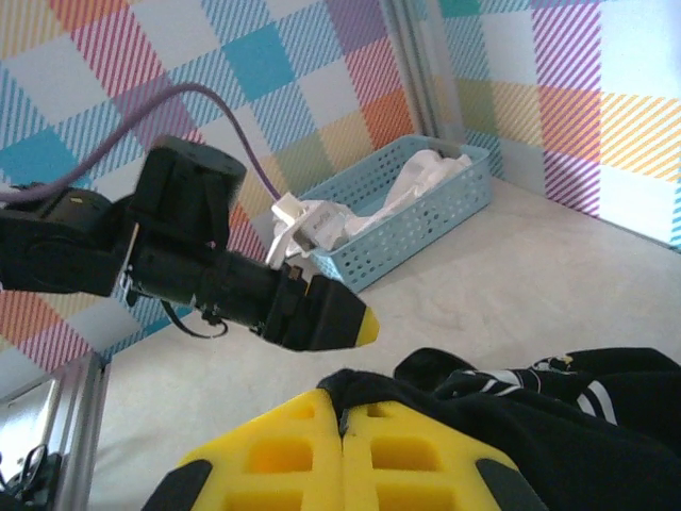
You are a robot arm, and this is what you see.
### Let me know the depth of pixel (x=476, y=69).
Around 60.5 cm.

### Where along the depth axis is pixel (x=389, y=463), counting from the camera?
Around 7.1 cm.

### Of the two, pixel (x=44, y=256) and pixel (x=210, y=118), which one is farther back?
Pixel (x=210, y=118).

